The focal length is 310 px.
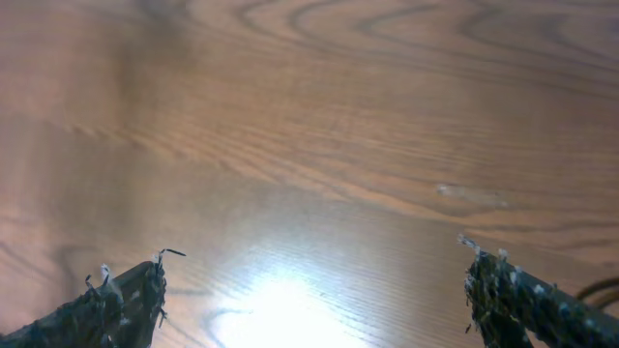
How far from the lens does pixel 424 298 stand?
38.8cm

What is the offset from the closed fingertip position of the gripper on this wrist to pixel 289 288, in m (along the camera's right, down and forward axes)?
(-0.023, 0.125, 0.337)

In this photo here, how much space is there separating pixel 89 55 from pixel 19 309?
46.8cm

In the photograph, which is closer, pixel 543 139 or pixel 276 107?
pixel 543 139

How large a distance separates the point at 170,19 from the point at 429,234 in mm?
531

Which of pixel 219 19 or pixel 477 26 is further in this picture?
pixel 219 19

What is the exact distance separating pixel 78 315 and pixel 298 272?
0.380 meters

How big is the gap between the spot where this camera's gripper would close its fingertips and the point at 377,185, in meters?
0.336

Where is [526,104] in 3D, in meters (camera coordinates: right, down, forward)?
(0.271, -0.083, 0.383)

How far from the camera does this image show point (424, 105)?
0.413m

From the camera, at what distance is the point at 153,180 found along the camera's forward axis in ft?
1.658

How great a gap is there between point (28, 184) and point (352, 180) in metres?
0.593

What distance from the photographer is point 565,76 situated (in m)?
0.376

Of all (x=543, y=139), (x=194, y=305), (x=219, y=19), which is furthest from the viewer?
(x=219, y=19)

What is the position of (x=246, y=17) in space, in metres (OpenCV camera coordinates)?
(-0.096, -0.245, 0.495)

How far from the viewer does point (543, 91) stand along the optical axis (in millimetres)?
380

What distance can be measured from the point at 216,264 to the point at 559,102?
1.634 ft

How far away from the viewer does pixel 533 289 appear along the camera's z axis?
0.213ft

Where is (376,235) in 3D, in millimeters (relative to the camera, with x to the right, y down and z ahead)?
(92, 82, 411)

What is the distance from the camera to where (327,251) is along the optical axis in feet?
1.392

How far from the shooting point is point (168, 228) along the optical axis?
19.28 inches

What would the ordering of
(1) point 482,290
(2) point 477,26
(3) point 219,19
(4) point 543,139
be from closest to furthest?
(1) point 482,290 < (4) point 543,139 < (2) point 477,26 < (3) point 219,19

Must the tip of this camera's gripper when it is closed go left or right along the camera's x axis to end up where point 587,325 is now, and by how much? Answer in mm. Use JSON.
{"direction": "right", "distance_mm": 48}

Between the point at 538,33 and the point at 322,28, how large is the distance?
278 mm

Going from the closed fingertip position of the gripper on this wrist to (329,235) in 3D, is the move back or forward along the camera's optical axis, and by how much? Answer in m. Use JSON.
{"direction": "forward", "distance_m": 0.331}

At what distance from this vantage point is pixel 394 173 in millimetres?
414

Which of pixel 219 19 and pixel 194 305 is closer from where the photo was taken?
pixel 194 305
